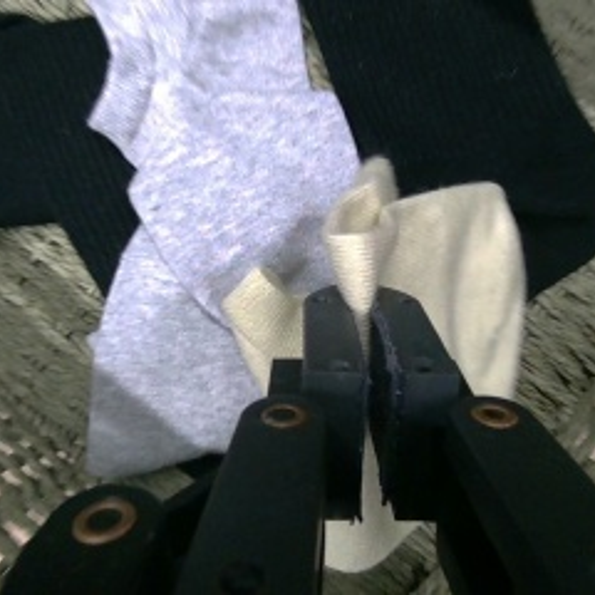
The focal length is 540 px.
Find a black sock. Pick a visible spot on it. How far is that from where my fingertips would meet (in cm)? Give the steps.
Where the fingertips would meet: pixel (351, 328), depth ≈ 11.2 cm
Black sock: pixel (457, 102), depth ≈ 18.1 cm
Ahead = object depth − fingertip depth = 18.1 − 11.2 = 6.9 cm
Right of the fingertips ≈ 4.1 cm
Down from the fingertips ≈ -7.2 cm
Straight-line distance = √(ahead² + right² + down²) = √(6.9² + 4.1² + (-7.2)²) = 10.8 cm
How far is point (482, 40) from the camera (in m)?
0.180
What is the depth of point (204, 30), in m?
0.173
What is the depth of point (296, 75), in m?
0.185
